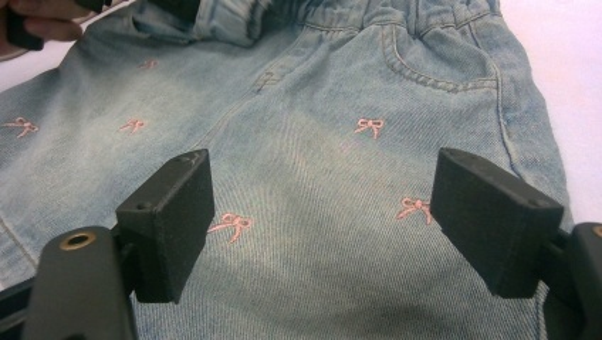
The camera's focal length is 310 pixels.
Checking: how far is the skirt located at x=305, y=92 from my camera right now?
21.7cm
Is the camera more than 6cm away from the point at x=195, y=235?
Yes
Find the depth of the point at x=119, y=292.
5.2cm
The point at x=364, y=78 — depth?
22.0cm
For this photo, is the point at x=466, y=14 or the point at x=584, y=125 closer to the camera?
The point at x=584, y=125
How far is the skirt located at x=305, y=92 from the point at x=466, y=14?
13.6cm
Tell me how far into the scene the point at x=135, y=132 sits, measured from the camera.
21.8cm
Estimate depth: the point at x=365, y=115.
20.2cm
